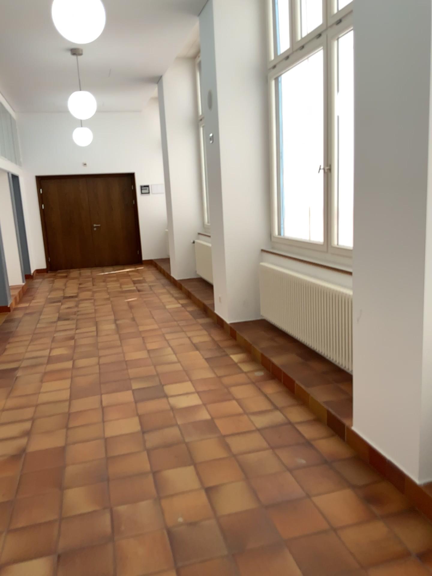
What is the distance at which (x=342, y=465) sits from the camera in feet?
8.84

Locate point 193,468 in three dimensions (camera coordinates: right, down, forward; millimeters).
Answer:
(-123, 1066, 2725)

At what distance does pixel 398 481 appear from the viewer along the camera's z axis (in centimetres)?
247

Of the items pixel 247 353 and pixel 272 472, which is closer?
pixel 272 472

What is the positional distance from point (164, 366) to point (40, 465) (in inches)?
65.6

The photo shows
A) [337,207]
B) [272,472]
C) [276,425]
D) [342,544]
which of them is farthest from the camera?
[337,207]

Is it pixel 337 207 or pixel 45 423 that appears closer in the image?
pixel 45 423

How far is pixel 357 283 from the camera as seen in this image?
9.00 feet

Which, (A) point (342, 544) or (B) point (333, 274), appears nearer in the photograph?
(A) point (342, 544)

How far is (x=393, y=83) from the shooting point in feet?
7.25

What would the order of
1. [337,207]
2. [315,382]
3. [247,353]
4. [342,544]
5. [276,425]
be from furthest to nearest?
[247,353], [337,207], [315,382], [276,425], [342,544]

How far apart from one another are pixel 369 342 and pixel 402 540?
3.20 ft

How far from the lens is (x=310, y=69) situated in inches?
166

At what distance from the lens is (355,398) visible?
2.87 m

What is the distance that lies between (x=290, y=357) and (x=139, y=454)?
181 centimetres

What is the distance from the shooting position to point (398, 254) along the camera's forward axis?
7.60 feet

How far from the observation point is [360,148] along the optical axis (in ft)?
8.43

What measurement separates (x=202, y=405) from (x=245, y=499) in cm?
114

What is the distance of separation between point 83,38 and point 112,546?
3.13 metres

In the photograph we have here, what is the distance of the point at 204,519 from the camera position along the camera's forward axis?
2.30m

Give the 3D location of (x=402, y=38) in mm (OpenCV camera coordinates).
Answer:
(837, -1086, 2125)

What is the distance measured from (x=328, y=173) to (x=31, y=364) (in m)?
3.24

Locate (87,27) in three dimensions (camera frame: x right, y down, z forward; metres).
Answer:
(-0.86, -1.71, 3.20)
